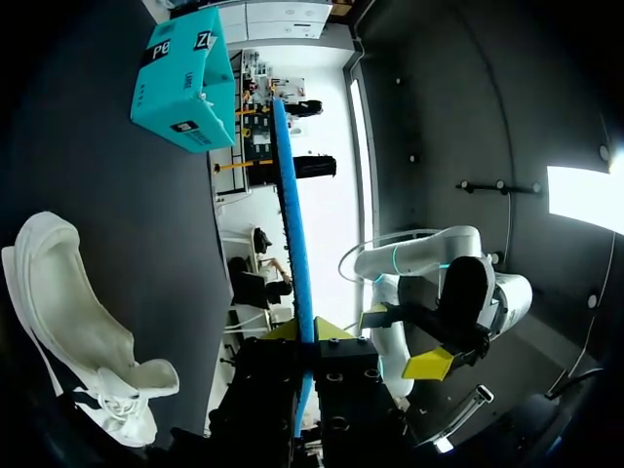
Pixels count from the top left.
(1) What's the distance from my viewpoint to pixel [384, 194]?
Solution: 309 centimetres
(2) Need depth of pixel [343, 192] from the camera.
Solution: 335 centimetres
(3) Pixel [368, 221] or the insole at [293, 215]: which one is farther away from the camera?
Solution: pixel [368, 221]
